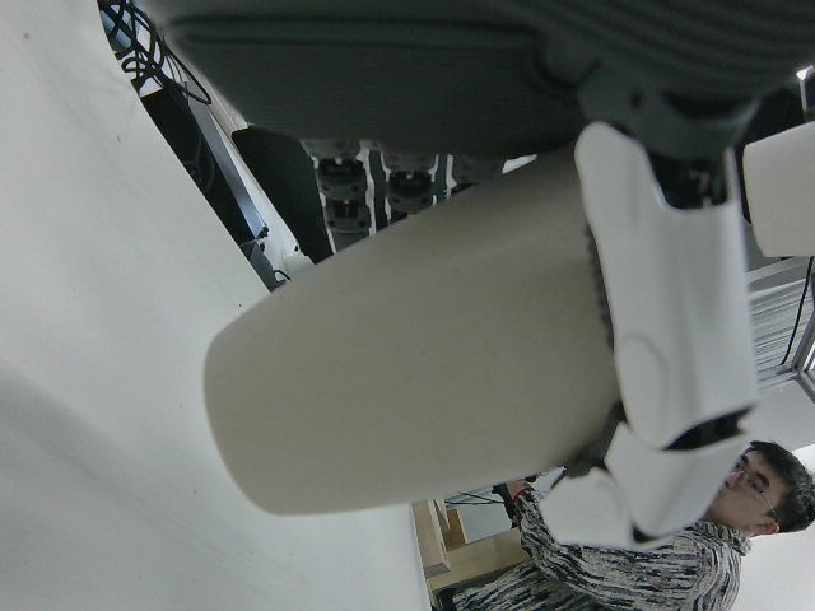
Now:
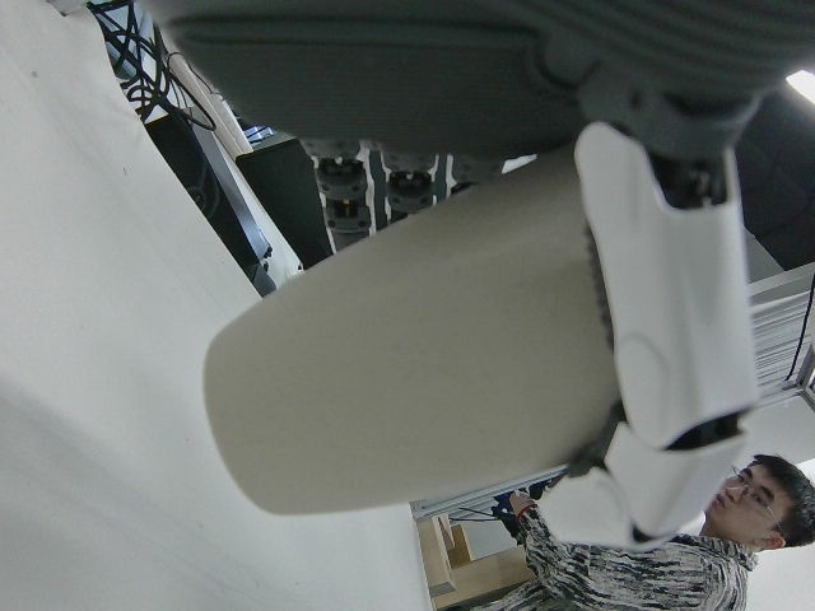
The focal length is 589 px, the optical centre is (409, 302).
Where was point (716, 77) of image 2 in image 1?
on the gripper
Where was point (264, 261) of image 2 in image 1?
[260, 241]
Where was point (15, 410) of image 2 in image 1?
[8, 369]
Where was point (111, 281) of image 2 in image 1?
[105, 248]
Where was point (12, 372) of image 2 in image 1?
[4, 331]
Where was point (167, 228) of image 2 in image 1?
[162, 199]
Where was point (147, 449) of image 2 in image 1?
[141, 416]
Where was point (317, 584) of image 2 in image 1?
[313, 559]
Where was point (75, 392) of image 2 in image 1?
[69, 355]
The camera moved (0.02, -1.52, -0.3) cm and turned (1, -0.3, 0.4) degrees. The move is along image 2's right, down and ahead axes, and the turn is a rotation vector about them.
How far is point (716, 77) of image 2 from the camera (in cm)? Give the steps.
Match in image 1: it moves with the camera, so can't triangulate
Estimated depth ≈ 6.0 cm
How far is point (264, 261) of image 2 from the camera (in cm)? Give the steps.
Match in image 1: (260, 241)
Lens distortion: small
With the camera's turn undone = (260, 241) rotated by (-1, 0.3, -0.4) degrees = (263, 252)
Shift in y = 252 - 261 = -9 px, too small to triangulate
Estimated depth ≈ 93.5 cm
